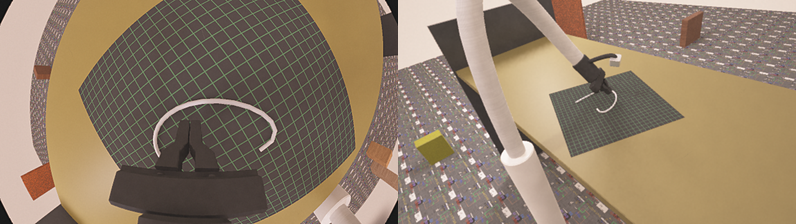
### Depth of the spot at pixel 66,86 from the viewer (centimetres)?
Approximately 17.3 cm.

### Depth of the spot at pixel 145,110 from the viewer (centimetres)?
Approximately 15.3 cm.

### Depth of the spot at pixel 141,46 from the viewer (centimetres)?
Approximately 14.2 cm.

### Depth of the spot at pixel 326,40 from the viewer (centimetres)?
Approximately 10.6 cm.

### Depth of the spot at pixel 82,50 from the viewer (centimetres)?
Approximately 15.6 cm.

